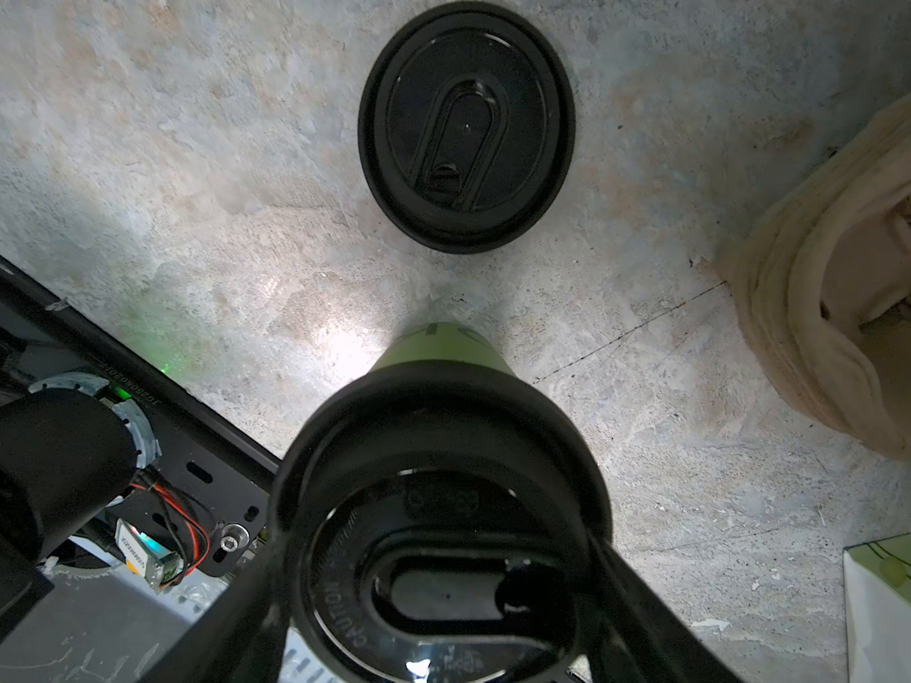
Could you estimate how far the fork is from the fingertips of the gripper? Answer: I can't answer that: there isn't a fork in the photo.
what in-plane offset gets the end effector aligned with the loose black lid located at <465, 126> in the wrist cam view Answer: Correction is 0.014 metres to the right and 0.088 metres up.
